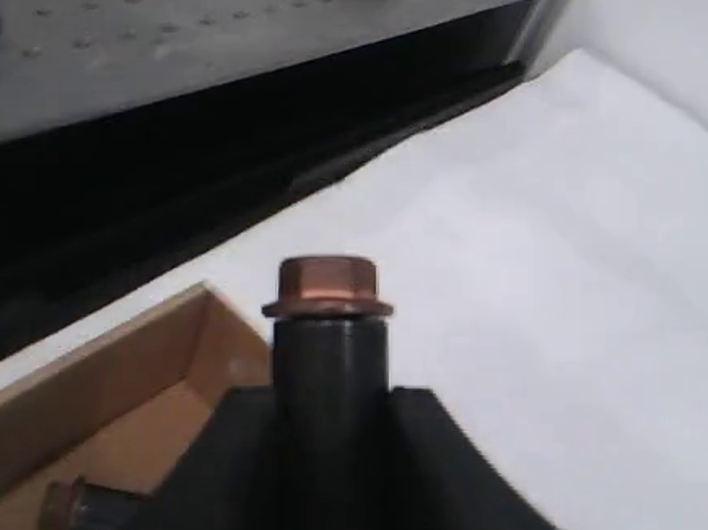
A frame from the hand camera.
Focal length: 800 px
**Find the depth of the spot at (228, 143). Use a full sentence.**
Measured from the camera, the spot at (228, 143) is 377 mm away.

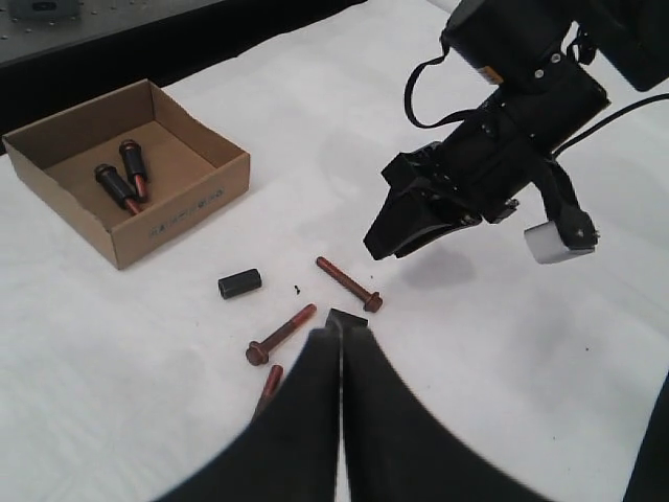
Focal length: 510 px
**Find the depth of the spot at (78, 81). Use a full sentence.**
Measured from the camera, the spot at (78, 81) is 560 mm away.

